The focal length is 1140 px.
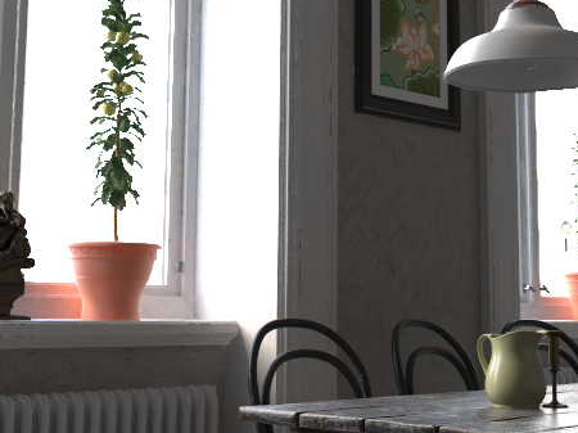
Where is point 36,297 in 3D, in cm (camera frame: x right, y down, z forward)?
(-68, 22, 311)

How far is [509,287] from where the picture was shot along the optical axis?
3955 mm

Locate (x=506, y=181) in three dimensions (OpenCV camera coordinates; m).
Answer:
(0.76, -0.12, 3.98)

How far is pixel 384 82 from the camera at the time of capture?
3.59 m

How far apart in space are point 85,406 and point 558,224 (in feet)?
29.8

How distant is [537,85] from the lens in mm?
2686

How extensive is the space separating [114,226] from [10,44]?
0.57m

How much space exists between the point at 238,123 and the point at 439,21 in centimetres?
87

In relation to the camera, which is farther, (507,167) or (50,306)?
(507,167)

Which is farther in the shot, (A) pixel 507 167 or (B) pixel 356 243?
(A) pixel 507 167

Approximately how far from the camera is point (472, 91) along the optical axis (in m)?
3.92

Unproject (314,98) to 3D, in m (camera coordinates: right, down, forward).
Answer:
(0.07, -0.35, 3.33)

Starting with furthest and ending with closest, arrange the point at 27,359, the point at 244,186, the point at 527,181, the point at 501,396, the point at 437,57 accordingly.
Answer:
the point at 527,181 > the point at 437,57 > the point at 244,186 > the point at 27,359 > the point at 501,396

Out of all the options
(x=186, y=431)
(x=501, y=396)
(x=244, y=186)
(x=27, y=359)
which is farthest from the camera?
(x=244, y=186)

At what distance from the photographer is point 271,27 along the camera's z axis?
3312mm

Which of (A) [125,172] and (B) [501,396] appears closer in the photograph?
(B) [501,396]

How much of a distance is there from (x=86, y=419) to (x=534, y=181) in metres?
2.52

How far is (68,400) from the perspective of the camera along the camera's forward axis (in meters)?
2.90

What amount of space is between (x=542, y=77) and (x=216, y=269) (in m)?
1.21

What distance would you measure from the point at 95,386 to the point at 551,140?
9.04 m

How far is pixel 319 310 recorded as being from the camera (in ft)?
10.8

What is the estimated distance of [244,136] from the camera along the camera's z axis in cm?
337

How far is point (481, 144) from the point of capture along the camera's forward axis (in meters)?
3.92
